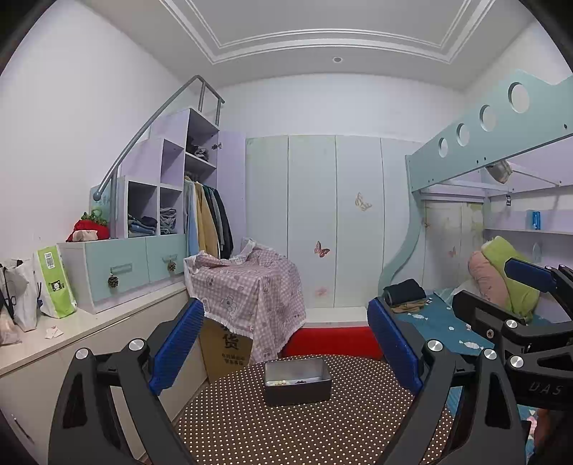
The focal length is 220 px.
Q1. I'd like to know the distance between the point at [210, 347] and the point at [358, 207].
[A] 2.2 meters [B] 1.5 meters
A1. [B]

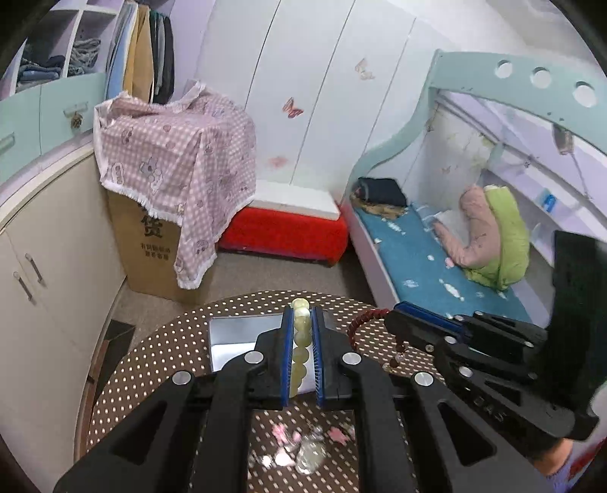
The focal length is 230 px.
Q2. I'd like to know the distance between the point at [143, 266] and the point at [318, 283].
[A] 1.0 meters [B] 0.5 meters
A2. [A]

